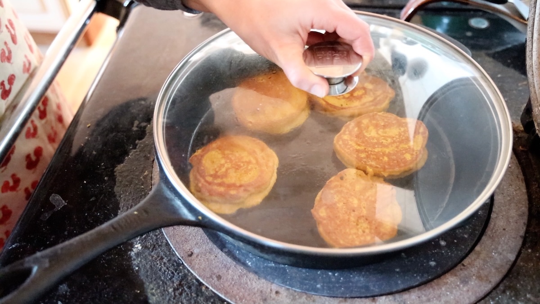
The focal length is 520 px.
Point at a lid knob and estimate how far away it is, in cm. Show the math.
Pixel: (334, 64)
Edges: (310, 45), (356, 83)
Size in the image = sqrt((356 - 310)^2 + (83 - 45)^2) = 60 px
Real size: about 4.9 cm
Distance = focal length * real size / size in the image = 520 * 4.9 / 60 = 42.5 cm
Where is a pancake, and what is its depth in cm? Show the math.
Pixel: (382, 144)
Edges: (334, 142), (424, 147)
Size in the image = sqrt((424 - 334)^2 + (147 - 142)^2) = 90 px
Real size: about 7.6 cm
Distance = focal length * real size / size in the image = 520 * 7.6 / 90 = 43.9 cm
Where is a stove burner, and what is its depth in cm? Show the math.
Pixel: (382, 276)
Edges: (201, 279), (520, 244)
Size in the image = sqrt((520 - 201)^2 + (279 - 244)^2) = 321 px
Real size: about 24.9 cm
Distance = focal length * real size / size in the image = 520 * 24.9 / 321 = 40.3 cm
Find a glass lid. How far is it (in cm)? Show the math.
Pixel: (335, 144)
Edges: (157, 142), (510, 144)
Size in the image = sqrt((510 - 157)^2 + (144 - 142)^2) = 353 px
Real size: about 29.5 cm
Distance = focal length * real size / size in the image = 520 * 29.5 / 353 = 43.5 cm
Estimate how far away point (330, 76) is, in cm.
42.1
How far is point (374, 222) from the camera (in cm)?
38.6
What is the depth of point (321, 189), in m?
0.418
